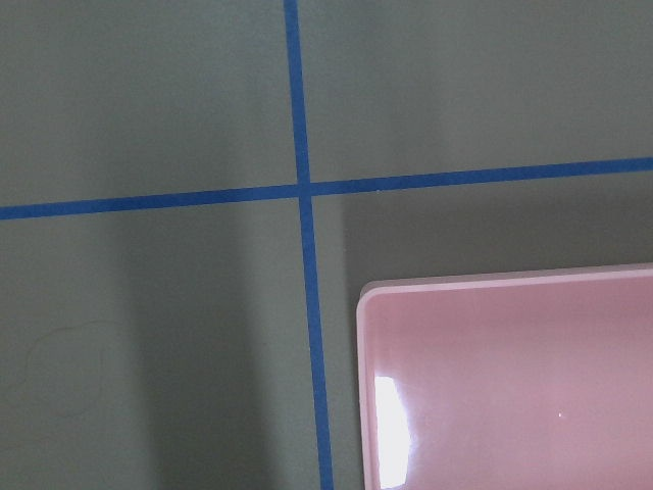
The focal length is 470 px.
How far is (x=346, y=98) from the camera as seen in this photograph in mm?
362

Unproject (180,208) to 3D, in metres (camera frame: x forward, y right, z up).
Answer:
(0.365, -0.114, 0.027)

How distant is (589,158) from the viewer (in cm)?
36.5

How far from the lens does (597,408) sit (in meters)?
0.37

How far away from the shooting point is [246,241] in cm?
36.6

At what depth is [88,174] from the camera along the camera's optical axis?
363 mm

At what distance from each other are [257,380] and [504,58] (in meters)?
0.31

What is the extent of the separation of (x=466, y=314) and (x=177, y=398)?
23.6 centimetres

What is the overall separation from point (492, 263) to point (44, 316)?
0.35 m

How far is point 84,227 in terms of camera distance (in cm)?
36.5

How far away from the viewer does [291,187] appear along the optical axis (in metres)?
0.36

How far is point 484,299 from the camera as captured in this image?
364 millimetres

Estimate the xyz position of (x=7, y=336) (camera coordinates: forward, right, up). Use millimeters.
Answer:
(369, -251, -73)

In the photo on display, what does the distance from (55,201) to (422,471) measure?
0.35 meters

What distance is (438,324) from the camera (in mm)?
365

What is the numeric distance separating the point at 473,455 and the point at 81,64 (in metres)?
0.43

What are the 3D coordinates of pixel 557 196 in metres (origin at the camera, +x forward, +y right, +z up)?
(0.366, 0.178, 0.036)

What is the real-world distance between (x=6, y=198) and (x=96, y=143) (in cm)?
8.2
